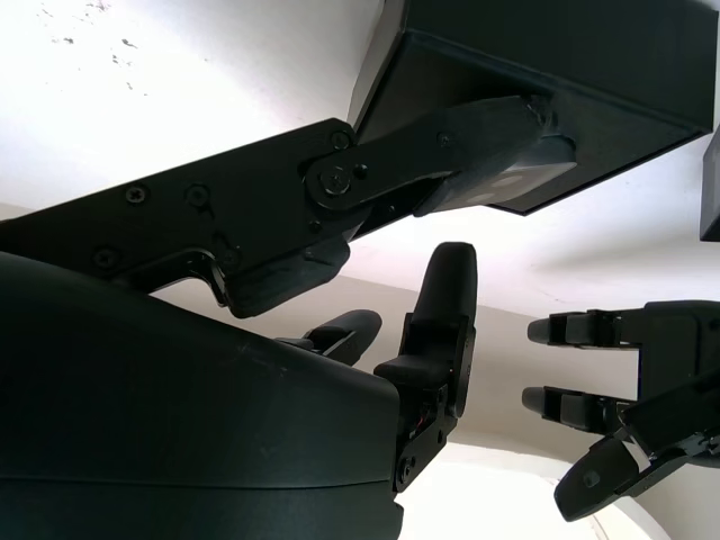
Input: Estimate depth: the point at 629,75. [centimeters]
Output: 12 cm
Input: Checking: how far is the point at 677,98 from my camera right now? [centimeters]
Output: 12 cm
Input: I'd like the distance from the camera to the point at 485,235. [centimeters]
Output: 38 cm
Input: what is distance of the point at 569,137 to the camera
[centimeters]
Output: 13 cm
